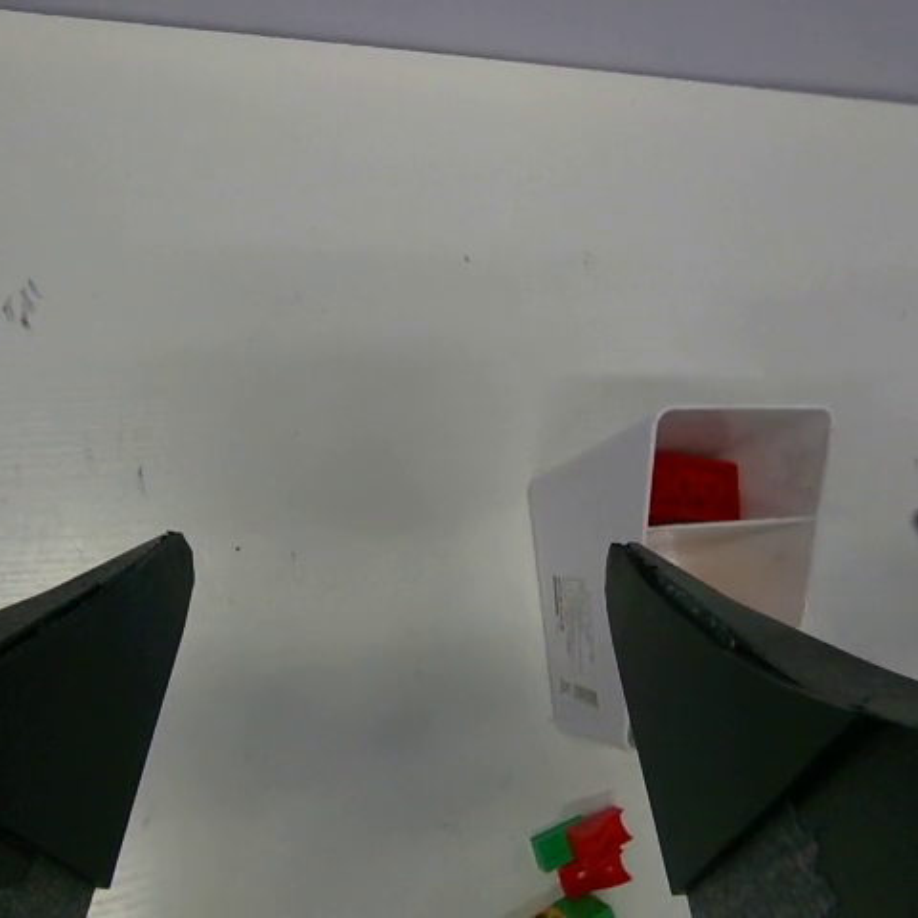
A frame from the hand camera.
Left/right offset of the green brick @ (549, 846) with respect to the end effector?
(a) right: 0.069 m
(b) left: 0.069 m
(a) right: 0.069 m

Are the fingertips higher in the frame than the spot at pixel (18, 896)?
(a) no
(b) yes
(b) yes

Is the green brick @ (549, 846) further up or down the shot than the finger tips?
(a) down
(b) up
(a) down

